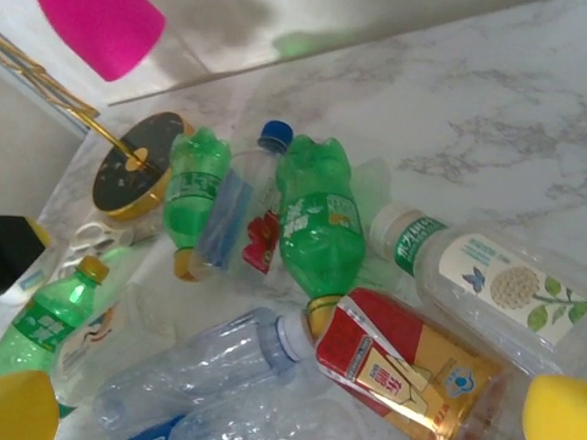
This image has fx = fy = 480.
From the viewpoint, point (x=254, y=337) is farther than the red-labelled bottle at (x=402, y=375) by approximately 2.8 inches.
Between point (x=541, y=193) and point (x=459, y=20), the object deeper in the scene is point (x=459, y=20).
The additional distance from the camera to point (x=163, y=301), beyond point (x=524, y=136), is 4.3 inches.
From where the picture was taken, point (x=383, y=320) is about 10.4 inches away.
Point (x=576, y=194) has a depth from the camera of 12.1 inches.
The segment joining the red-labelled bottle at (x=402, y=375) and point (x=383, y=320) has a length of 1.2 inches.
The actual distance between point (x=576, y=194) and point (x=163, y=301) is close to 14.0 inches.
